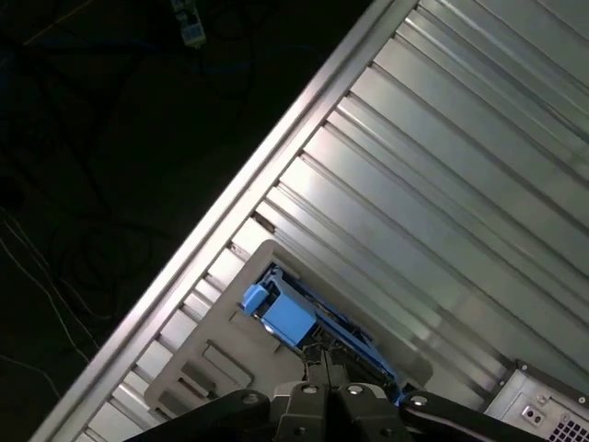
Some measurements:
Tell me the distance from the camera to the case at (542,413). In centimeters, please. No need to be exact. About 32 centimeters from the camera.
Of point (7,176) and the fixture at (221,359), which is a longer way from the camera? Point (7,176) sits farther back.
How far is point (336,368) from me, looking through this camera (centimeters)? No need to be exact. 14 centimeters from the camera.
